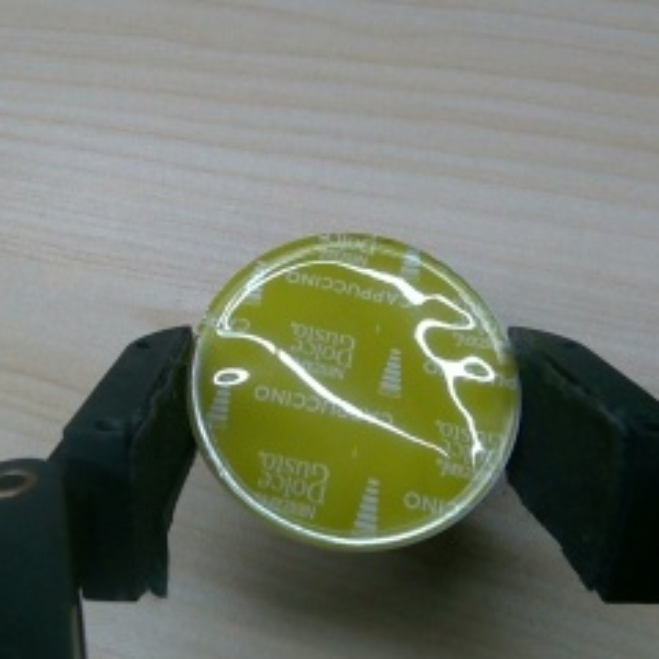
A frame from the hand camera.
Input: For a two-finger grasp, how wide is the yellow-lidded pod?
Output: Roughly 45 mm
